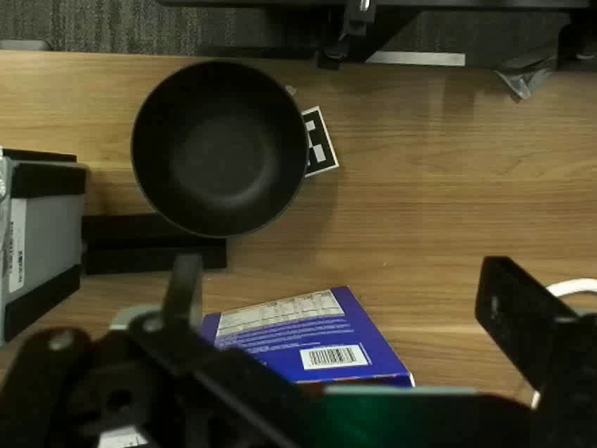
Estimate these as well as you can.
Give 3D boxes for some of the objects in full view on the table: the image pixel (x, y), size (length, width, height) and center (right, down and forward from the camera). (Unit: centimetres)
black bowl: [219, 149], [17.0, 16.9, 5.6], [-8.1, -7.6, 53.4] cm

